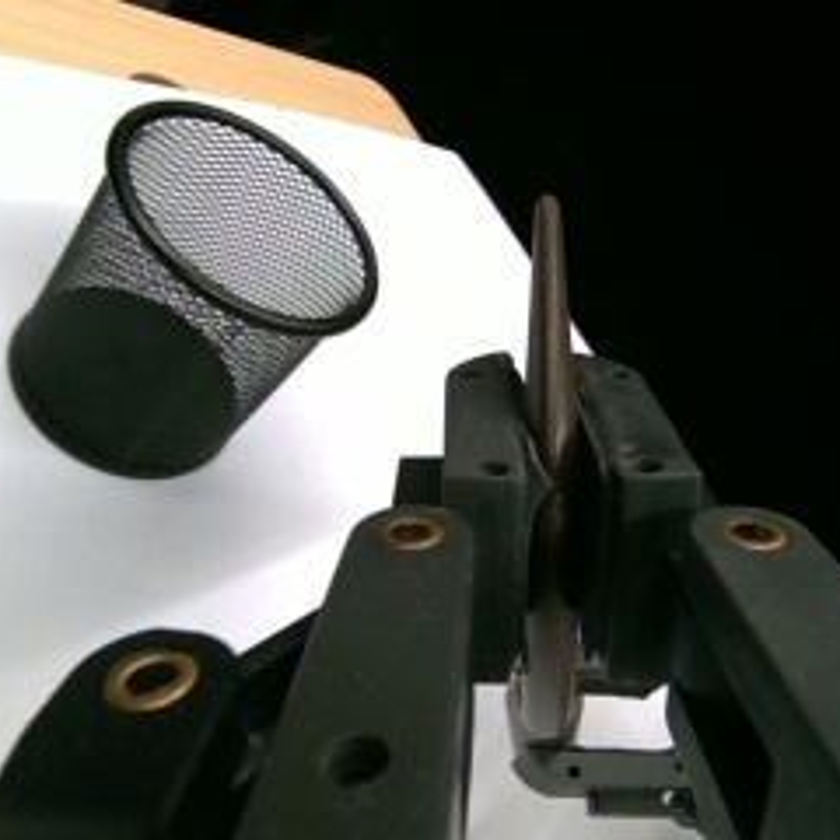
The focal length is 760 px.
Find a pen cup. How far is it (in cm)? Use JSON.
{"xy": [145, 372], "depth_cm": 23.2}
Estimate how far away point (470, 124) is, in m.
1.408
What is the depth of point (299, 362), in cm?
24.9
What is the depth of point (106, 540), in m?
0.251
